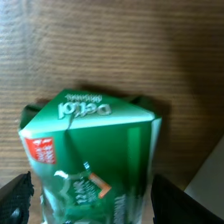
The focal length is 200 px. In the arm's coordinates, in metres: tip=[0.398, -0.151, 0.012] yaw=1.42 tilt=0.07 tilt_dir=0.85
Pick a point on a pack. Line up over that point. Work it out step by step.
Pack: at (92, 149)
Spot straight below the gripper: (90, 184)
Offset right in the picture ~ 0.000 m
Offset up in the picture ~ 0.024 m
Picture right, in the arm's axes = (cos(yaw), sin(yaw)) = (cos(1.42), sin(1.42)) = (0.150, 0.989)
Picture up, in the arm's axes = (-sin(yaw), cos(yaw)) = (-0.989, 0.150)
Move = offset right * picture right + offset up * picture up = 0.000 * (0.150, 0.989) + 0.024 * (-0.989, 0.150) = (-0.024, 0.004) m
Target = tip + move = (0.398, -0.151) + (-0.024, 0.004) = (0.374, -0.147) m
Distance to move = sqrt((-0.024)**2 + 0.004**2) = 0.024 m
Lined up already (within 0.02 m)? 0.024 >= 0.02, so no
